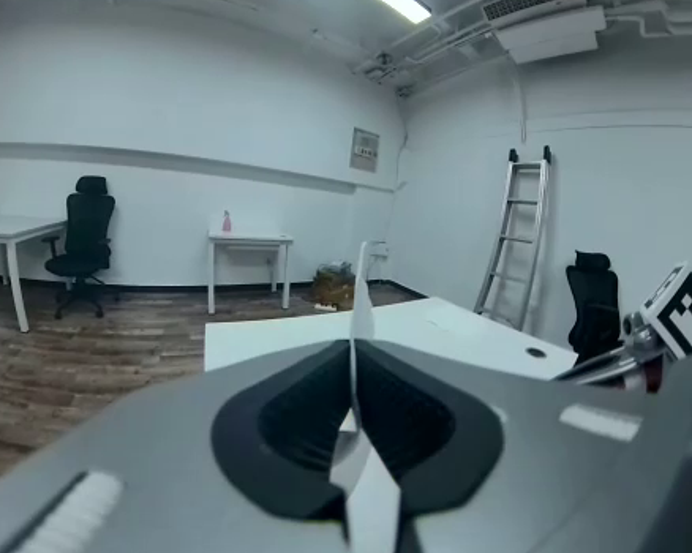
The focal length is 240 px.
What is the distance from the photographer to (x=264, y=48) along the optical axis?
161.2 cm

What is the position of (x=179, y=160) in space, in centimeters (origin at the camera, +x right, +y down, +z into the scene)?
(-154.4, -99.9, 172.9)

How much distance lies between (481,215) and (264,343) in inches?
90.48

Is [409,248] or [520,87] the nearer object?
[520,87]

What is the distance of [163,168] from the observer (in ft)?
5.516

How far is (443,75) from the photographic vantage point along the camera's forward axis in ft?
6.486

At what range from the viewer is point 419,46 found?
1725 millimetres

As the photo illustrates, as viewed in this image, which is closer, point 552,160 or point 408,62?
point 552,160

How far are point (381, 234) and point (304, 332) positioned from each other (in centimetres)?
266.1

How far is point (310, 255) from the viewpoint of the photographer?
8.961 ft

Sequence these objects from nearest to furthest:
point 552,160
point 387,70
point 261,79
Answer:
1. point 552,160
2. point 261,79
3. point 387,70

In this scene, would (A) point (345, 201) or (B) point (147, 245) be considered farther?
(A) point (345, 201)

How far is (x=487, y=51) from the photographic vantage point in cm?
154.9

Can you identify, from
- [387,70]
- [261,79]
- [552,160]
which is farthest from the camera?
[387,70]

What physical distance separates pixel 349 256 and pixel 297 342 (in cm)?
245.9

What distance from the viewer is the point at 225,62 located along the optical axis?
1.509m

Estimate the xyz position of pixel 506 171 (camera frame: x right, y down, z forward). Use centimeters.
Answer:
(152.5, -93.2, 182.3)

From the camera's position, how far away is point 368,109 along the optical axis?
7.967ft

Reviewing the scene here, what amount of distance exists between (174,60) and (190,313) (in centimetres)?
227.9

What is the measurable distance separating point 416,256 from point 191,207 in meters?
2.518

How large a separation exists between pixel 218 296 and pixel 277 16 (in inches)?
109.00

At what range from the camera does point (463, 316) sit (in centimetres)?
78.7

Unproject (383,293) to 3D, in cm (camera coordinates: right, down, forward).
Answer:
(46.2, 21.4, 298.0)
